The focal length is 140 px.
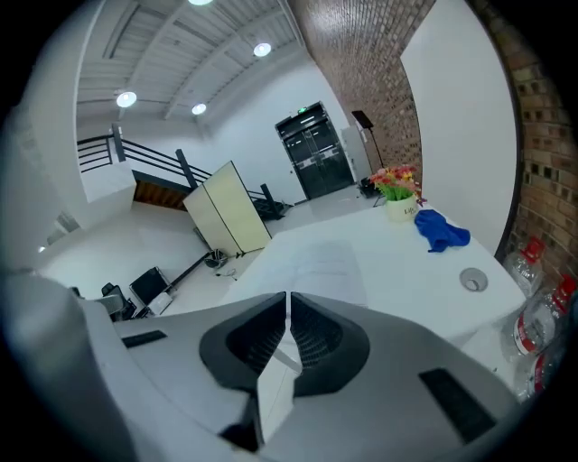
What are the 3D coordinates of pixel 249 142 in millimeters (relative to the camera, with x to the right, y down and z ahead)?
(-1628, -3512, 4944)

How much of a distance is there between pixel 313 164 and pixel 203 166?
4.397 meters

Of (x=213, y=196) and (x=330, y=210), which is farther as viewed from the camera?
(x=330, y=210)

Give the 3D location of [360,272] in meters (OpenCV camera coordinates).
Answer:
(0.185, 0.118, 0.318)

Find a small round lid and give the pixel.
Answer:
(471,281)

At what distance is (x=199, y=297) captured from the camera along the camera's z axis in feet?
6.800

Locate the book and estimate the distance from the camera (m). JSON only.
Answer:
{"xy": [318, 265], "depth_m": 0.424}

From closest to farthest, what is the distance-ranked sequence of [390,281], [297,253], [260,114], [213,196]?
[390,281] → [297,253] → [213,196] → [260,114]

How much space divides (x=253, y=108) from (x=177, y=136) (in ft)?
10.423

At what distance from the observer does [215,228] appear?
9.635 feet

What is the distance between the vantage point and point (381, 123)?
5.555 ft

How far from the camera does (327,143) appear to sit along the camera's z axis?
4.399 m

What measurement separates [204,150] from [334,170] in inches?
216.57

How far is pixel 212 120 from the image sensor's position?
15.678 feet

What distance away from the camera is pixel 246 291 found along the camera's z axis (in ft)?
1.479

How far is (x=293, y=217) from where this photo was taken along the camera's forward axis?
13.904 ft

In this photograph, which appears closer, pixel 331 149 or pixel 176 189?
pixel 176 189

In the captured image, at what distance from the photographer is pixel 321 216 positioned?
10.450 ft

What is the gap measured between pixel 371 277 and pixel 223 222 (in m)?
3.002
